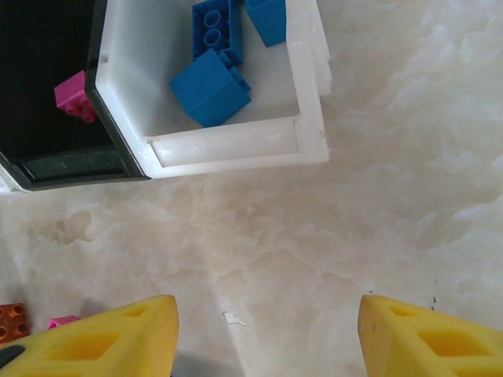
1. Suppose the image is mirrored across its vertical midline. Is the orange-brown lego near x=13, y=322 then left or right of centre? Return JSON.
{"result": "right"}
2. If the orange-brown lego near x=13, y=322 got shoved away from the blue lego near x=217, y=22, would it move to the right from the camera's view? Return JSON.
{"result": "no"}
